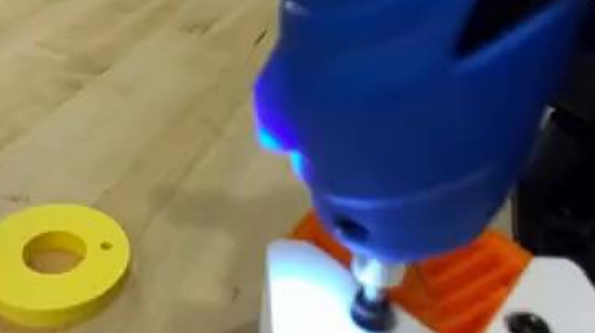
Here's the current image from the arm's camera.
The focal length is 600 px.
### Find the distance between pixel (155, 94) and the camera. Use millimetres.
548

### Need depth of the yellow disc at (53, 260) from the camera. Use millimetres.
359

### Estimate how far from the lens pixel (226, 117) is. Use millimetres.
537

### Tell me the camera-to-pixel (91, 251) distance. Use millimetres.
354

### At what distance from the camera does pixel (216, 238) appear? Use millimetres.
406

